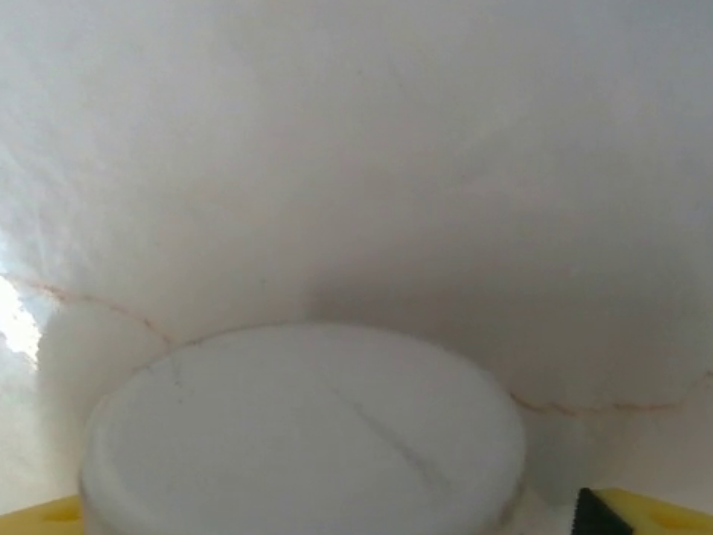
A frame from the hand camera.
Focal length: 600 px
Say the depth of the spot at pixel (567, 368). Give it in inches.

3.3 in

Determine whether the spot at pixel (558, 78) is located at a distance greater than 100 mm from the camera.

No

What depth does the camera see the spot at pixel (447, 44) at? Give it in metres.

0.069 m

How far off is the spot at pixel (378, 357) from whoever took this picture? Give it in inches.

3.0 in

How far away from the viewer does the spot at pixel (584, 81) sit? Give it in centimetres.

7.1 cm

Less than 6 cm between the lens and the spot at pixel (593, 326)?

No

